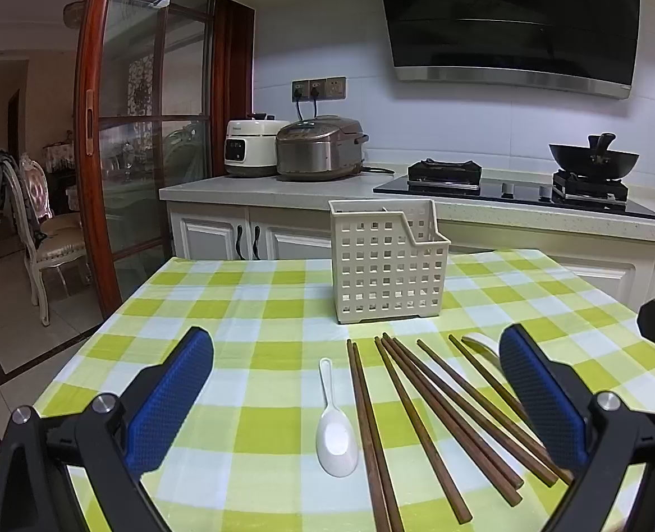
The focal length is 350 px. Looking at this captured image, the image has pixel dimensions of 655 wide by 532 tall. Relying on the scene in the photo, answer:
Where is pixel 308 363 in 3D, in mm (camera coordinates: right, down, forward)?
(-22, 108, 371)

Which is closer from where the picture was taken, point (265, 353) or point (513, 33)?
point (265, 353)

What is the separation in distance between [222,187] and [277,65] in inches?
29.22

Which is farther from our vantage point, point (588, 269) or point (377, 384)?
point (588, 269)

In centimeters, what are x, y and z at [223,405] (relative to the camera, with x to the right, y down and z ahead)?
(-10.1, 13.5, 30.6)

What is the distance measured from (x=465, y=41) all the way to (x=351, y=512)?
1245 millimetres

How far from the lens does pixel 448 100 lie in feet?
3.778

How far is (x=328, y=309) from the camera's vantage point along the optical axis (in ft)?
1.614

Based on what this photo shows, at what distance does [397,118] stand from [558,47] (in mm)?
694

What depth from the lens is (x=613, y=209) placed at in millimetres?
666

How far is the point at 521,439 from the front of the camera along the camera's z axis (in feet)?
0.778

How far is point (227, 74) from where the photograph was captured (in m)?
1.430

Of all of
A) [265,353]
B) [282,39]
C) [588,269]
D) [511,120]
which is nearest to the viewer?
[265,353]

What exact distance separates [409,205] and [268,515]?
1.360 feet

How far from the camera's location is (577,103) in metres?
0.930

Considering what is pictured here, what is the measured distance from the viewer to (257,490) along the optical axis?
0.711 ft

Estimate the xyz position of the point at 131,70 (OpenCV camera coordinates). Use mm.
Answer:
(-772, -715, 1014)

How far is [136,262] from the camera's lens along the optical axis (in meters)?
1.249

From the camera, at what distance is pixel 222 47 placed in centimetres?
135.5

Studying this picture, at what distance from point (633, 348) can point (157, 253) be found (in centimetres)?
154.4

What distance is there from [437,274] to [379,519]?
31.0 centimetres

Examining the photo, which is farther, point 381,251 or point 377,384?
point 381,251

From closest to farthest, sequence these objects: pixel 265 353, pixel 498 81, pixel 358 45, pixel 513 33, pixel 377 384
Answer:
pixel 377 384, pixel 265 353, pixel 513 33, pixel 498 81, pixel 358 45
